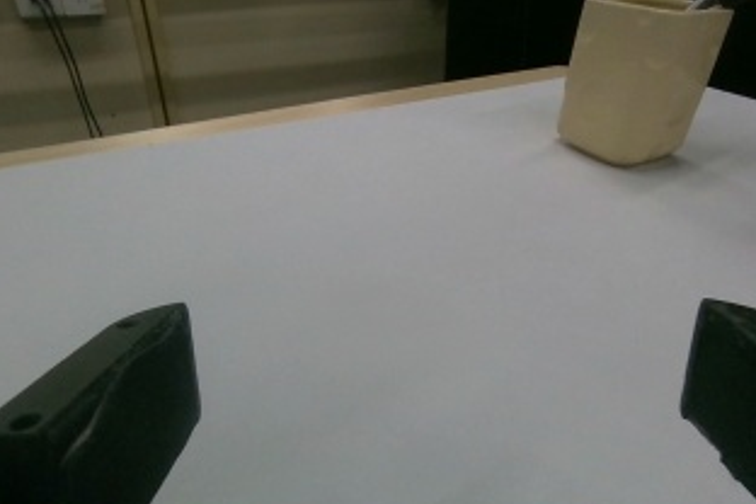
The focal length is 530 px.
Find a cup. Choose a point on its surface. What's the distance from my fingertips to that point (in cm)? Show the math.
Where the fingertips would meet: at (433, 323), depth ≈ 11.4 cm
Cup: at (645, 47), depth ≈ 35.0 cm
Forward = object depth − fingertip depth = 35.0 − 11.4 = 23.6 cm
Right of the fingertips ≈ 16.3 cm
Down from the fingertips ≈ -17.0 cm
Total distance = √(forward² + right² + down²) = √(23.6² + 16.3² + (-17.0)²) = 33.3 cm
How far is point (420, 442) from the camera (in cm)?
18.9
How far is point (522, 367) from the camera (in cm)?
22.2
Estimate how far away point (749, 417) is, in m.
0.079
